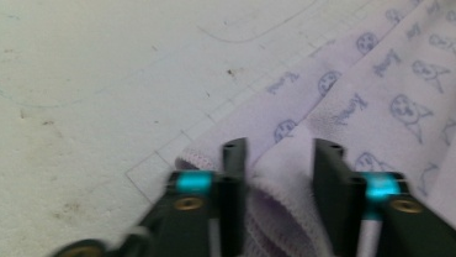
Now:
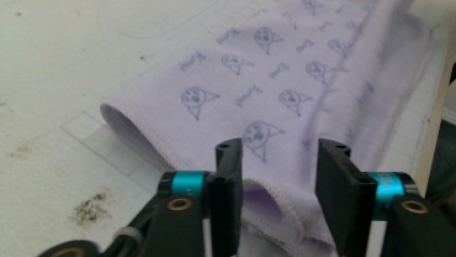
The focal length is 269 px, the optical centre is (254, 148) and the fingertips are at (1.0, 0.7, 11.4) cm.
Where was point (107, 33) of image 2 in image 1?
[184, 28]
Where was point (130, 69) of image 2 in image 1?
[214, 88]
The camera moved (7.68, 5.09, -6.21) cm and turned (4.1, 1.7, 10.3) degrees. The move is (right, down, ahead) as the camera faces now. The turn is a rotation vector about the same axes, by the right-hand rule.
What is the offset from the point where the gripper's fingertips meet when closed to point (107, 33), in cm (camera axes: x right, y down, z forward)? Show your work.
In image 1: (184, 28)
Lens distortion: small
Corrected for the turn = (184, 28) rotated by (-4.1, -1.7, -10.3) degrees = (159, 64)
Disparity in x = 159 - 107 = 52 px
Pixels from centre = 159 - 254 = -95 px
Depth = (focal length · move right - pixels from centre · move ahead) / disparity = (269 · 7.68 - (-95) · (-6.21)) / 52 = (2065.92 - 589.95) / 52 = 1475.97 / 52 = 28.4 cm
Right of the camera ≈ -15.6 cm
Down from the camera ≈ -12.3 cm
From the fingertips = (right, down, depth) - fingertips = (-15.6, -12.3, 28.4) - (1.0, 0.7, 11.4) = (-16.6, -13.0, 17.0) cm
Between the fingers? no
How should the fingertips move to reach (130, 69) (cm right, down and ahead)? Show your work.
In image 1: (214, 88)
Lens distortion: small
Corrected for the turn = (214, 88) rotated by (-4.1, -1.7, -10.3) degrees = (198, 116)
Disparity in x = 198 - 130 = 68 px
Pixels from centre = 198 - 254 = -56 px
Depth = (focal length · move right - pixels from centre · move ahead) / disparity = (269 · 7.68 - (-56) · (-6.21)) / 68 = (2065.92 - 347.76) / 68 = 1718.16 / 68 = 25.3 cm
Right of the camera ≈ -11.8 cm
Down from the camera ≈ -7.5 cm
From the fingertips = (right, down, depth) - fingertips = (-11.8, -7.5, 25.3) - (1.0, 0.7, 11.4) = (-12.8, -8.2, 13.9) cm
Between the fingers? no
